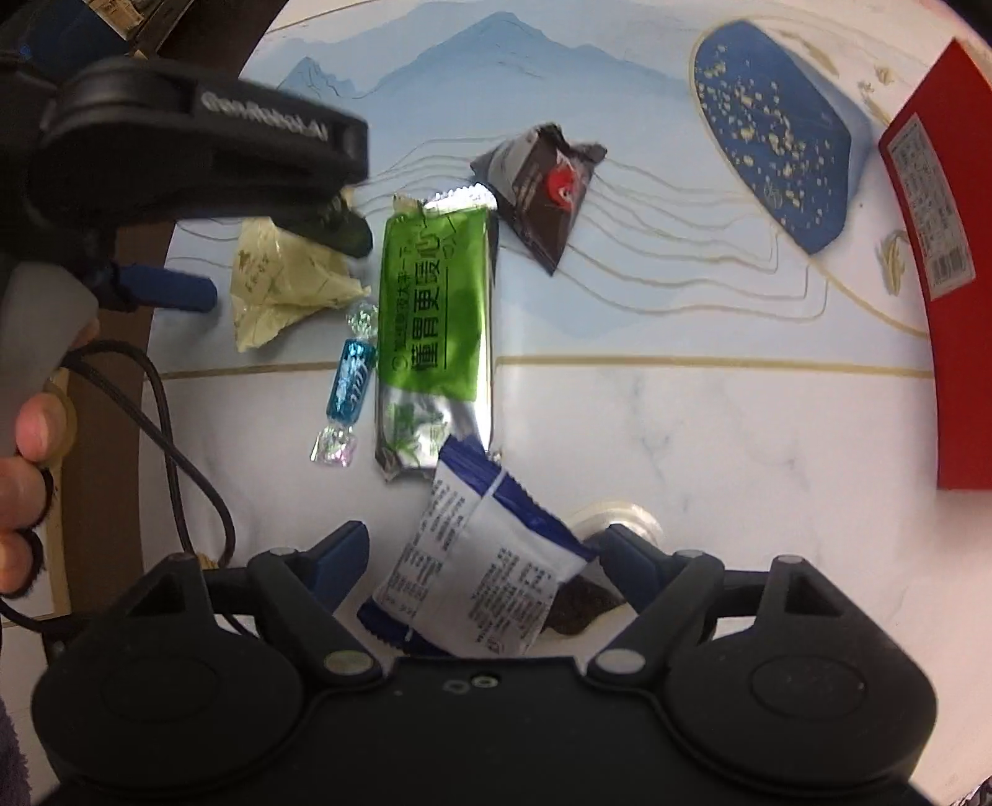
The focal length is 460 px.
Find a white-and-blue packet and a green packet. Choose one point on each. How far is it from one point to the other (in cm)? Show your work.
White-and-blue packet: pixel (490, 571), depth ≈ 14.5 cm
Green packet: pixel (441, 310), depth ≈ 17.0 cm
Gap in the image plane ≈ 9.2 cm
Depth gap = 17.0 − 14.5 = 2.5 cm
Distance = √(gap in the image plane² + depth gap²) = √(9.2² + 2.5²) = 9.5 cm
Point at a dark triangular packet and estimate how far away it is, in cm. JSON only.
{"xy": [546, 186], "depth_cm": 15.6}
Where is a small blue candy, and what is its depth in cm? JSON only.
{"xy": [351, 379], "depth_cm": 18.3}
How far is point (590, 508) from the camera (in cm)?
17.4
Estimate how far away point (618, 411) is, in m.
0.176
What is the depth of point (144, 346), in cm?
22.2
